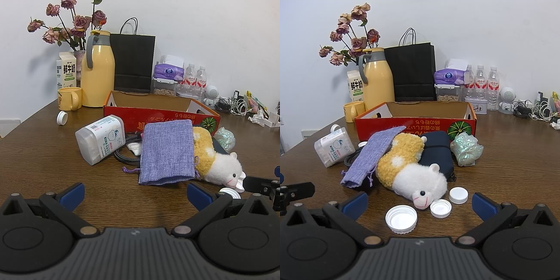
range to the red box located at (158, 117) (cm) = 41
line length the purple pouch located at (166, 151) to the tub located at (103, 141) (cm) = 11
pixel (246, 74) distance from viewpoint (cm) = 82
the plush toy located at (219, 161) depth (from camera) (cm) = 25
the tub located at (103, 141) range from camera (cm) = 27
pixel (129, 7)/the counter located at (29, 163) farther from lens = pixel (129, 7)
nearer item, pixel (105, 194) vs the purple pouch located at (166, 151) = pixel (105, 194)
